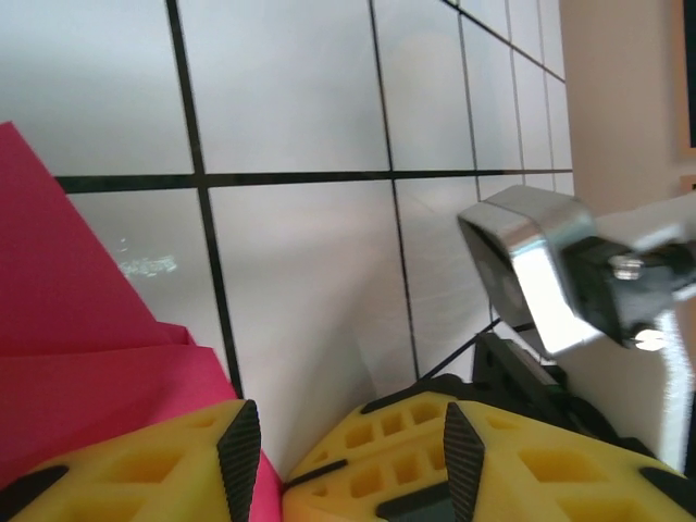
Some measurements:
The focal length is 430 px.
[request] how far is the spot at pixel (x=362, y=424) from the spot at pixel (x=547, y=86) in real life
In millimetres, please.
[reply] roughly 412 millimetres
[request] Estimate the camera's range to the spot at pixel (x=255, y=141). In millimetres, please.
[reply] The spot at pixel (x=255, y=141) sits about 136 millimetres away.
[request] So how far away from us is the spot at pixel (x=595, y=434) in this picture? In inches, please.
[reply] It's 5.1 inches away.
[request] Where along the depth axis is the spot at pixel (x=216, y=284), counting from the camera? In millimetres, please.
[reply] 123 millimetres, roughly.
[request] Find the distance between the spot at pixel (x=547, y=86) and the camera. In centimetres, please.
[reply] The camera is 42.8 centimetres from the spot at pixel (x=547, y=86).
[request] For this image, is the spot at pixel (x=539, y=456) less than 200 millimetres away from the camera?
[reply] Yes
